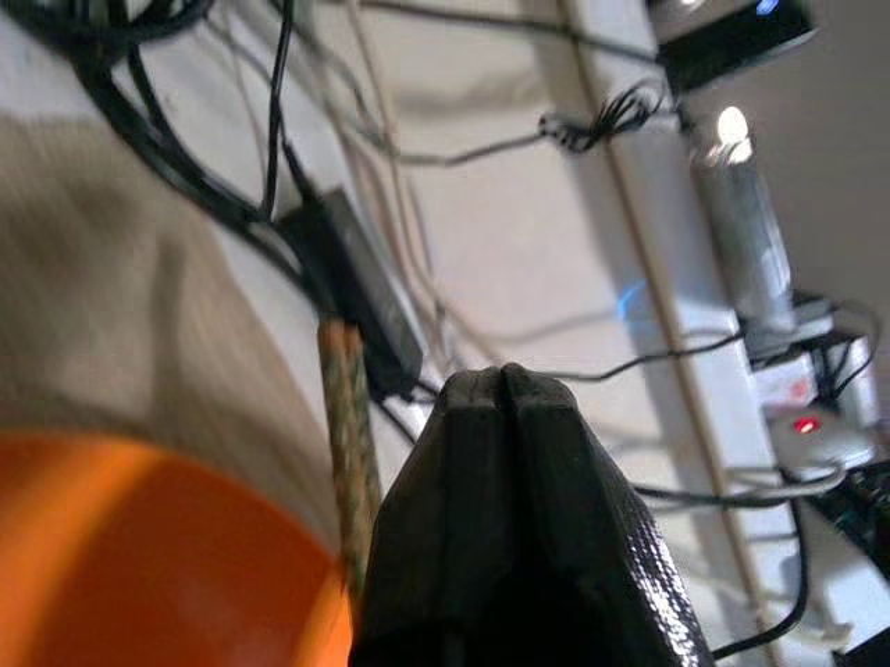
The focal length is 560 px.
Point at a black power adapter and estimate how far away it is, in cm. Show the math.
Pixel: (323, 232)
Edge pixels: (305, 200), (410, 394)
Apparent span = sqrt((410 - 305)^2 + (394 - 200)^2) = 221 px
Physical span: about 14.1 cm
Depth = focal length * physical span / apparent span = 560 * 14.1 / 221 = 35.7 cm
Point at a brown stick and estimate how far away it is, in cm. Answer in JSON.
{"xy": [356, 482], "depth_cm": 13.8}
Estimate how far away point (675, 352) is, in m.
0.398
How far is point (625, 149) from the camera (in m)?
0.351
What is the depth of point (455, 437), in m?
0.070
